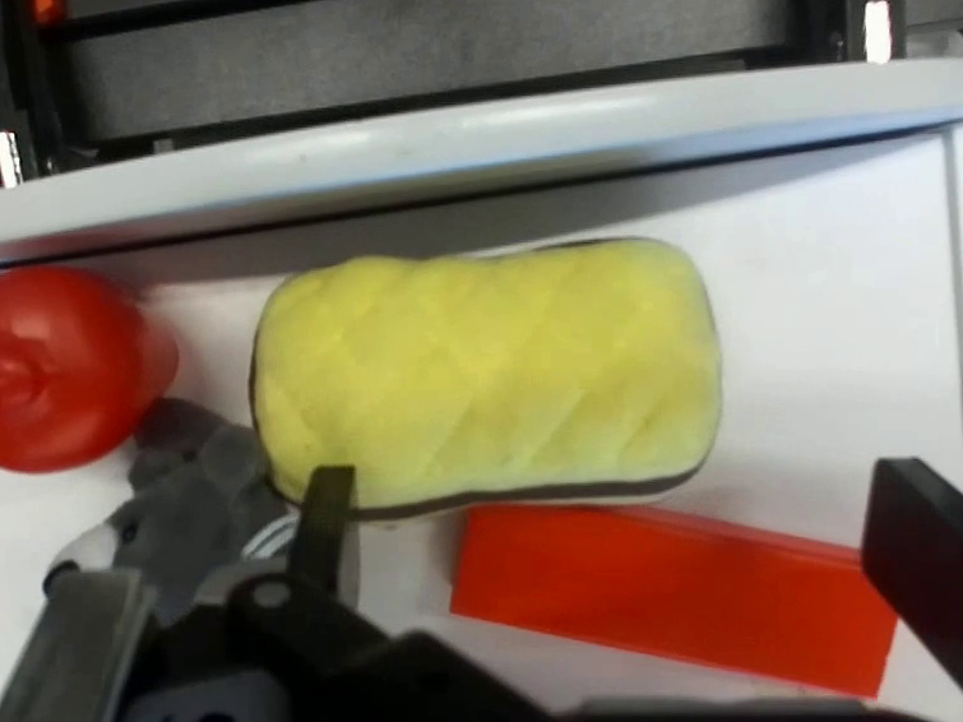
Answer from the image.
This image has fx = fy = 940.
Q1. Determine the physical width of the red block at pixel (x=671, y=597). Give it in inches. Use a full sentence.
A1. The span of the red block at pixel (x=671, y=597) from edge to edge is 1.2 in.

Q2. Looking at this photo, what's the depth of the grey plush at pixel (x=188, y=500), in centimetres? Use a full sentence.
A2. The distance between the lens and the grey plush at pixel (x=188, y=500) is 16.6 cm.

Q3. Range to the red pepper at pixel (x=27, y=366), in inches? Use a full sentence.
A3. In camera coordinates, the red pepper at pixel (x=27, y=366) has a depth of 6.6 in.

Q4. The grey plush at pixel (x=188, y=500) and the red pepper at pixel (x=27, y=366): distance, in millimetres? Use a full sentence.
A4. The distance of the grey plush at pixel (x=188, y=500) from the red pepper at pixel (x=27, y=366) is about 37 mm.

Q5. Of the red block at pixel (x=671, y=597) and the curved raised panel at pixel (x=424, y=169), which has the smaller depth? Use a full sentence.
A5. Of the curved raised panel at pixel (x=424, y=169) and the red block at pixel (x=671, y=597), the one nearer the lens is the curved raised panel.

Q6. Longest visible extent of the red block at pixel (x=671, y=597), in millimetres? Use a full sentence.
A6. Based on the photo, the length of the red block at pixel (x=671, y=597) is estimated at 91 mm.

